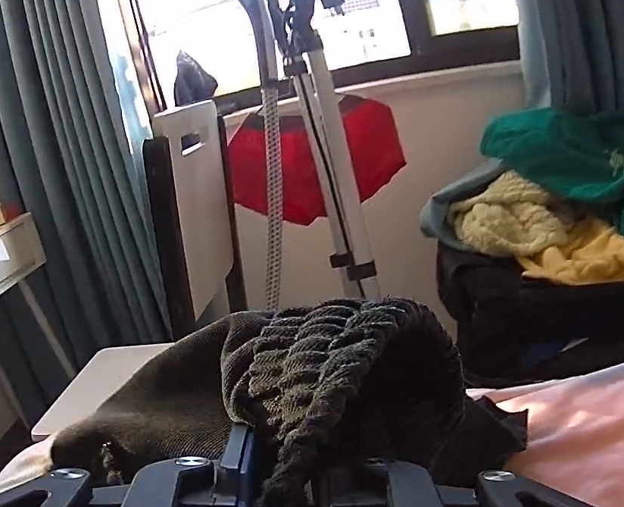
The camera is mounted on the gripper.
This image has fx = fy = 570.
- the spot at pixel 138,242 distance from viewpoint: 161.0 centimeters.
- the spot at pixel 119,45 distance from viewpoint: 150.5 centimeters.
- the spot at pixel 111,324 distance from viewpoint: 173.5 centimeters.
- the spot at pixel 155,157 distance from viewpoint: 80.5 centimeters.
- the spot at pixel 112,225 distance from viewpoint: 160.7 centimeters.
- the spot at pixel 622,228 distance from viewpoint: 110.3 centimeters.
